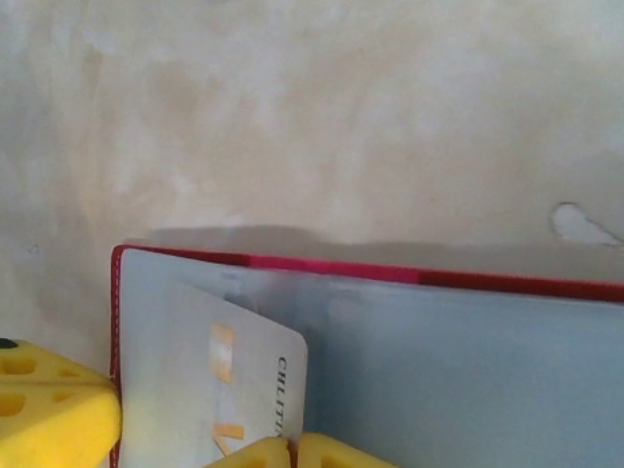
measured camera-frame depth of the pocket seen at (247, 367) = 110 mm
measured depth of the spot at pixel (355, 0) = 111 mm
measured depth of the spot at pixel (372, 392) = 105 mm
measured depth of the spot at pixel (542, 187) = 90 mm
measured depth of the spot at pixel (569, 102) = 87 mm
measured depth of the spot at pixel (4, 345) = 151 mm
